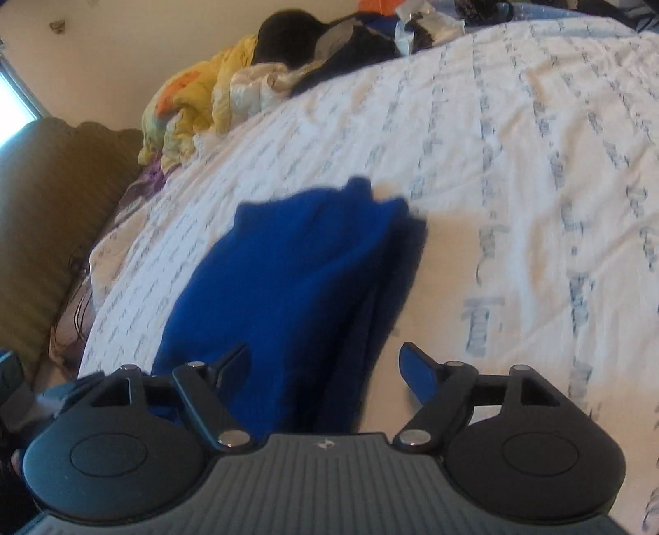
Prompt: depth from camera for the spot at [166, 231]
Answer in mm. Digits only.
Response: 555

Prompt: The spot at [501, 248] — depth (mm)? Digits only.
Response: 185

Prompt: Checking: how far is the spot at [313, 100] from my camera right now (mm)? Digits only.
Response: 585

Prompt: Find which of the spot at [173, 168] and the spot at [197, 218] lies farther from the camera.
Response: spot at [173, 168]

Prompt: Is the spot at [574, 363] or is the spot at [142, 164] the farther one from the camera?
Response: spot at [142, 164]

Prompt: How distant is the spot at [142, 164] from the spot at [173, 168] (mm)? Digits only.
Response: 250

